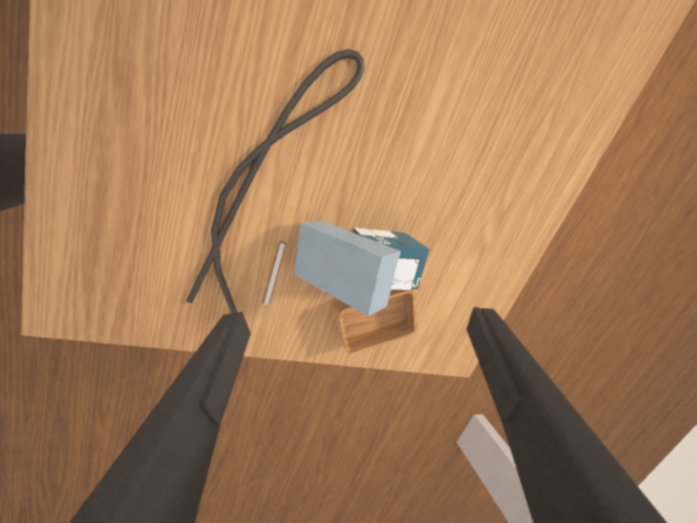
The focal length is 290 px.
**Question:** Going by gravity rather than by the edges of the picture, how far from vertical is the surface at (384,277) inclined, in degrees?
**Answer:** 56°

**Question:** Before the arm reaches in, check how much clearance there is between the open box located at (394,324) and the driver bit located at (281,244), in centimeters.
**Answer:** 7.4 cm

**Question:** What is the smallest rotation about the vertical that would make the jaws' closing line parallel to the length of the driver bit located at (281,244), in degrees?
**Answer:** 68°

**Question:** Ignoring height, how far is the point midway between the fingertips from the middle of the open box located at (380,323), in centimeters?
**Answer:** 18.1 cm

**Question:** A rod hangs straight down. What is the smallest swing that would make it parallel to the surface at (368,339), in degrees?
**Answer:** 0°

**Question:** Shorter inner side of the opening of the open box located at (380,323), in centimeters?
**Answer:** 6.1 cm

